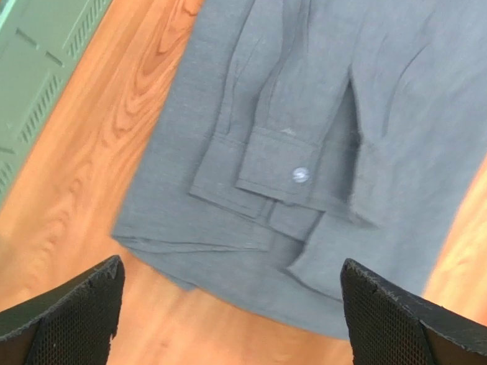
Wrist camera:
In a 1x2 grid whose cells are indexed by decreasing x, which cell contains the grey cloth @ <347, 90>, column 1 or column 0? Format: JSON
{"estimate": "column 0"}
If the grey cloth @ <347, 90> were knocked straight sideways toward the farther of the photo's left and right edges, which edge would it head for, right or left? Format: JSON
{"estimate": "left"}
